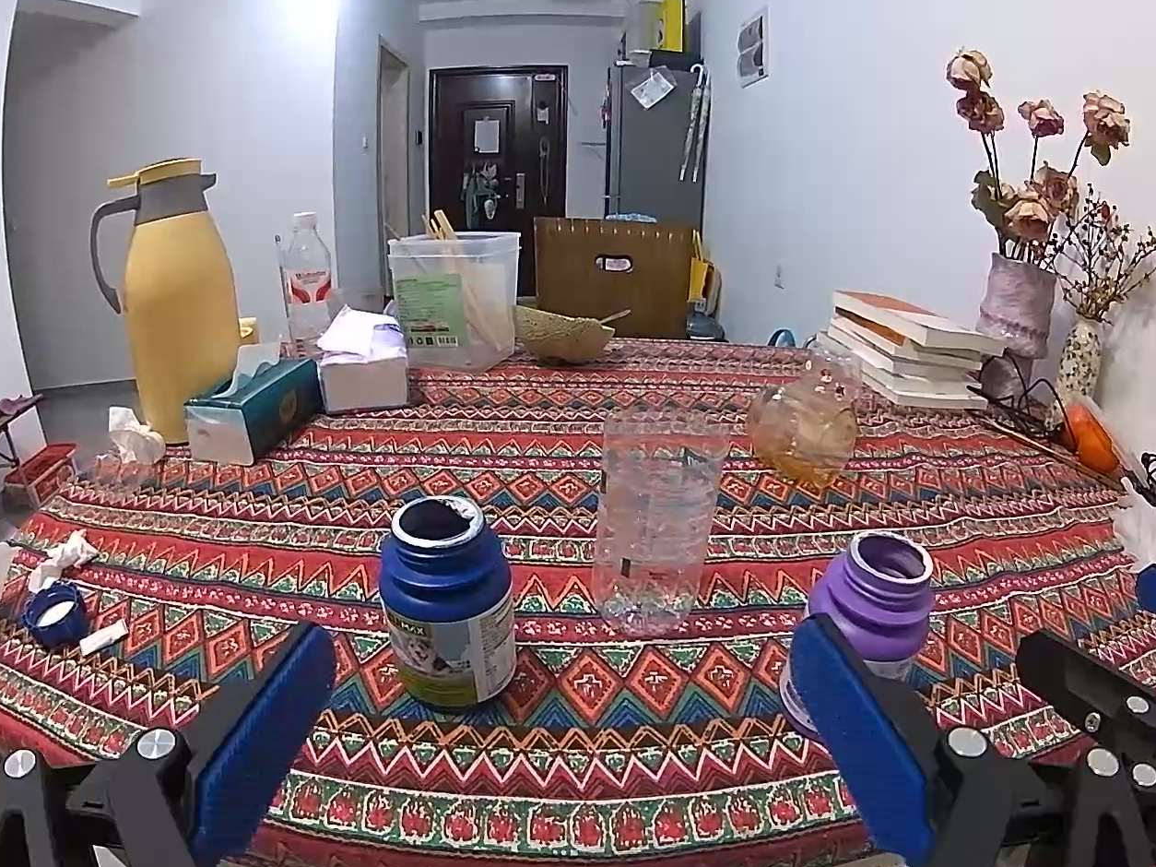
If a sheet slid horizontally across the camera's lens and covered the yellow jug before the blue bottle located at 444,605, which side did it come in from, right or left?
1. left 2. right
1. left
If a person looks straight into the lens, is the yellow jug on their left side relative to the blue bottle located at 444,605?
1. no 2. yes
1. no
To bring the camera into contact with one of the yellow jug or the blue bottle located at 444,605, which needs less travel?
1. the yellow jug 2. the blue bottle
2. the blue bottle
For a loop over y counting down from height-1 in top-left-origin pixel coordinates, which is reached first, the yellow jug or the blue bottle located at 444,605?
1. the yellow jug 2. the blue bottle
2. the blue bottle
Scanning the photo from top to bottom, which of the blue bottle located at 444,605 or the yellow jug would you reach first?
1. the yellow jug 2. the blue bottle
1. the yellow jug
